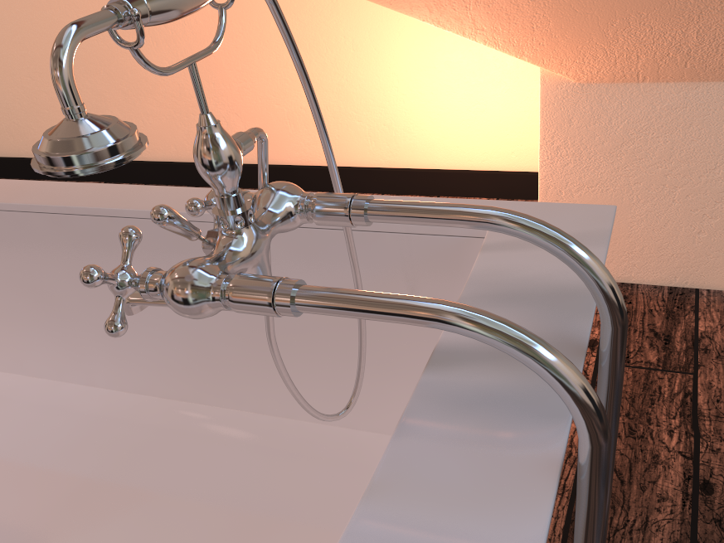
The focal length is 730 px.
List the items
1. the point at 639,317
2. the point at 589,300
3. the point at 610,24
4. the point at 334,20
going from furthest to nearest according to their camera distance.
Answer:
the point at 334,20
the point at 639,317
the point at 610,24
the point at 589,300

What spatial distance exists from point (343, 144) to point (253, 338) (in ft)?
5.33

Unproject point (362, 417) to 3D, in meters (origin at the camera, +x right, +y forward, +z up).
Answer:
(0.00, 1.18, -0.24)

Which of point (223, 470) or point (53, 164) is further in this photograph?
point (223, 470)

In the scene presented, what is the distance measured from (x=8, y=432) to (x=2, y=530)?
239 millimetres

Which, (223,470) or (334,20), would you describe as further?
(334,20)

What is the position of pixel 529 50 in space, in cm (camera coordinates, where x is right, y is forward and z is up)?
(38, 168, 50)

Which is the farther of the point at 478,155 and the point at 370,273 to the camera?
the point at 478,155

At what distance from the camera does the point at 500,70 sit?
2358 mm

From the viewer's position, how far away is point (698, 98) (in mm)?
1683

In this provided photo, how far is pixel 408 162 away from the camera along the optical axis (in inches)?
105

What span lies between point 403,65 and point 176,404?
1.56 meters

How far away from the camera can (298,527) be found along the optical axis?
3.38ft

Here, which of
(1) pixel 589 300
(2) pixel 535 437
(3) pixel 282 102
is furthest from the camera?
(3) pixel 282 102

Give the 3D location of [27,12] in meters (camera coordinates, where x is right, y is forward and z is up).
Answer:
(-1.29, 2.86, 1.00)

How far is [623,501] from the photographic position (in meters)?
1.37

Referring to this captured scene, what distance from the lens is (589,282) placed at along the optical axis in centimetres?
63

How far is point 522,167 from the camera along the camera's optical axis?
252 cm

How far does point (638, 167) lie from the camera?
182 cm

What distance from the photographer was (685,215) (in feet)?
6.06

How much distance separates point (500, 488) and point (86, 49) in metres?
2.78

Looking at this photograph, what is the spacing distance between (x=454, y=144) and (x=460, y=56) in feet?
1.00

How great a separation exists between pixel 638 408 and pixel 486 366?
104cm
